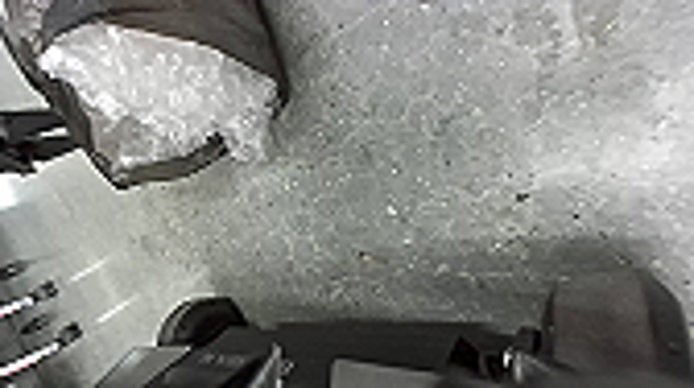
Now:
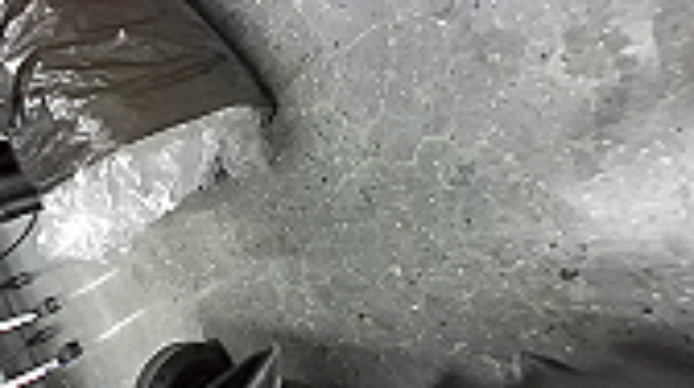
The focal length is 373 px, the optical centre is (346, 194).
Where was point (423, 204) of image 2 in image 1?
[412, 153]
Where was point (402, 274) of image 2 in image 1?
[396, 213]
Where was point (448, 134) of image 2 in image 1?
[430, 94]
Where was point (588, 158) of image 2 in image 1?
[533, 107]
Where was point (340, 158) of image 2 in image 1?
[343, 121]
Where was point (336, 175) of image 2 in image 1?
[340, 135]
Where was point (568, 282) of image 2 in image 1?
[521, 204]
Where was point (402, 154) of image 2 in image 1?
[394, 113]
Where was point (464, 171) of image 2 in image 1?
[443, 123]
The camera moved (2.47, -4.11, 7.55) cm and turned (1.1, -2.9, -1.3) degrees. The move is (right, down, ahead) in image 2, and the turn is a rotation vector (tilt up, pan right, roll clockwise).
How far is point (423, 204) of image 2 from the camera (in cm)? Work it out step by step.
Same point in image 1: (412, 153)
Lens distortion: small
Corrected for the turn = (412, 153) rotated by (-1.1, 2.9, 1.3) degrees = (432, 162)
Parallax in y = 162 - 204 = -42 px
Pixels from centre = 162 - 194 = -32 px
Depth = (focal length · move down - pixels from centre · move ahead) / parallax = (373 · (-4.11) - (-32) · 7.55) / (-42) = (-1533.03 - (-241.6)) / (-42) = -1291.43 / (-42) = 30.7 cm
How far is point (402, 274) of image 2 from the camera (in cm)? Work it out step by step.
Same point in image 1: (396, 213)
Lens distortion: small
Corrected for the turn = (396, 213) rotated by (-1.1, 2.9, 1.3) degrees = (415, 222)
Parallax in y = 222 - 274 = -52 px
Pixels from centre = 222 - 194 = 28 px
Depth = (focal length · move down - pixels from centre · move ahead) / parallax = (373 · (-4.11) - 28 · 7.55) / (-52) = (-1533.03 - 211.4) / (-52) = -1744.43 / (-52) = 33.5 cm
